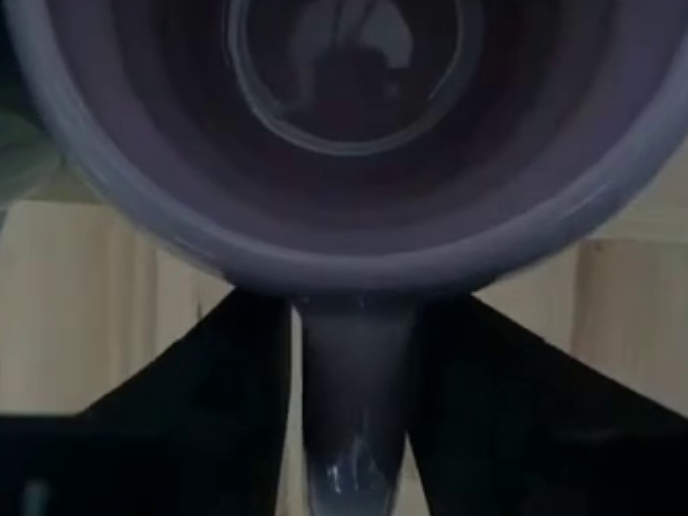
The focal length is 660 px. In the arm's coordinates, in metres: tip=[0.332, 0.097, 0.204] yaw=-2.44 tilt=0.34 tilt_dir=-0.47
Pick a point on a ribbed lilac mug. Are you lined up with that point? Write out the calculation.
Ribbed lilac mug: pixel (378, 13)
Where the gripper would land: (351, 294)
Gap right in the image ≈ 0.005 m
Gap up in the image ≈ 0.051 m
Image right, in the arm's axes = (cos(yaw), sin(yaw)) = (cos(-2.44), sin(-2.44)) = (-0.764, -0.645)
Image up, in the arm's axes = (-sin(yaw), cos(yaw)) = (0.645, -0.764)
Move = gap right × image right + gap up × image up = 0.005 × (-0.764, -0.645) + 0.051 × (0.645, -0.764) = (0.029, -0.042) m
Target = tip + move = (0.332, 0.097) + (0.029, -0.042) = (0.361, 0.055) m
Length of the move = √(0.029² + (-0.042)²) = 0.051 m
Lined up (within 0.02 m)? 0.051 ≥ 0.02, so no
